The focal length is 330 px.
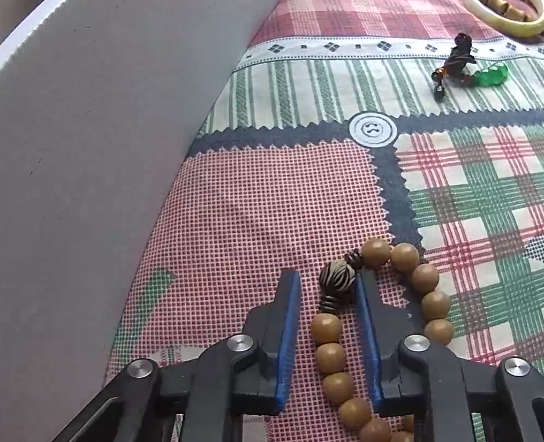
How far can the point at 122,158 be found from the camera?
0.110 meters

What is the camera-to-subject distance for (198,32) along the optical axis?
0.129 metres

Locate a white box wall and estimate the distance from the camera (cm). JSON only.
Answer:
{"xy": [87, 121], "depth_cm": 8.7}

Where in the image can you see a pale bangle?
[507, 3]

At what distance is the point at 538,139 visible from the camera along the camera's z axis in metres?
0.136

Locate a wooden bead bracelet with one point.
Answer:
[330, 357]

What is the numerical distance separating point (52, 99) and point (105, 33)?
0.027 meters

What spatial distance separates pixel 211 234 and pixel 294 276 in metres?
0.044

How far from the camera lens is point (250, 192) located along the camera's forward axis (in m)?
0.144

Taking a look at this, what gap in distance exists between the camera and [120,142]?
107 millimetres

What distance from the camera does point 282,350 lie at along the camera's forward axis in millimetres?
82

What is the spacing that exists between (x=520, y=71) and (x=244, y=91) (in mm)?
181

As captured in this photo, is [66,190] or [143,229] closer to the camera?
[66,190]

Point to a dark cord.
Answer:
(459, 60)

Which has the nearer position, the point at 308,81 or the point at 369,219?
the point at 369,219

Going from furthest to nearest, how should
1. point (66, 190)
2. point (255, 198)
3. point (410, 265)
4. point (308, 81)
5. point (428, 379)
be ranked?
point (308, 81) → point (255, 198) → point (410, 265) → point (66, 190) → point (428, 379)

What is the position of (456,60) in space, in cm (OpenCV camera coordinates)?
(10.3, -9.2, 15.1)

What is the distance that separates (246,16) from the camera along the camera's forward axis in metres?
0.167

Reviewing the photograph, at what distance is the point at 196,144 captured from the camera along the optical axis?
15.8cm

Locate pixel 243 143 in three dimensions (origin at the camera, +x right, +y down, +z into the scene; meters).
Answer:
(-0.014, -0.036, 0.153)

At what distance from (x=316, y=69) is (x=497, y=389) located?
6.73 inches
